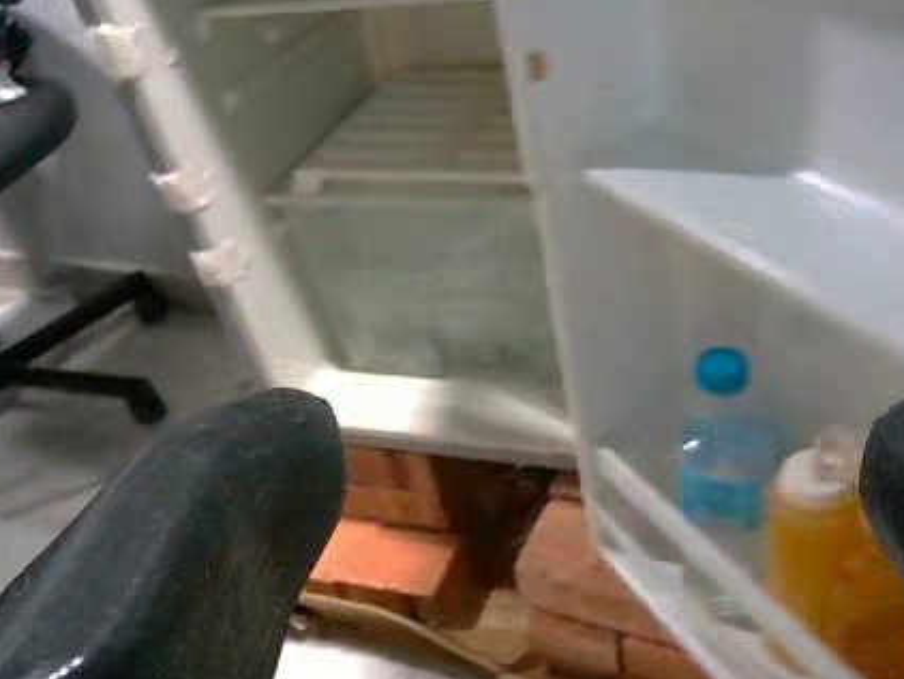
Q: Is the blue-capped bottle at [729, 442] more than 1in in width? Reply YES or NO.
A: YES
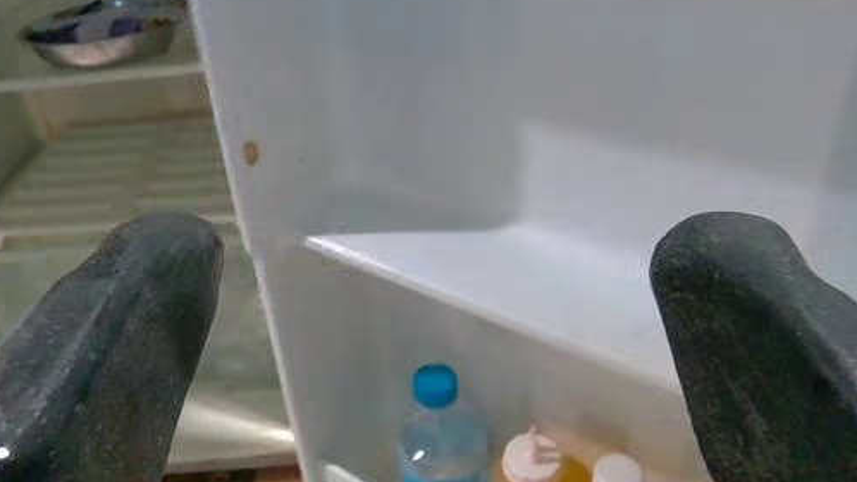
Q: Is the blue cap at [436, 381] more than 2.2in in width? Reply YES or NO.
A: NO
